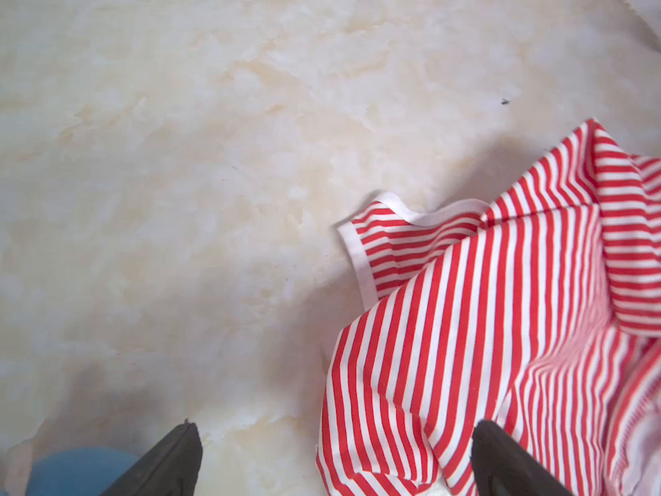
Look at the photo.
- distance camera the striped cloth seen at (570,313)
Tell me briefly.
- Somewhere near 19.7 centimeters.
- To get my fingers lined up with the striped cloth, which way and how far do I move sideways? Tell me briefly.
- Close to 15.2 centimeters to the right.
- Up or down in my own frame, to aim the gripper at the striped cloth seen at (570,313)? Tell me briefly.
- Shift down.
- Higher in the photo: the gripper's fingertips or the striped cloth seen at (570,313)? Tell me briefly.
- In the photo, the striped cloth seen at (570,313) appears higher than the gripper's fingertips.
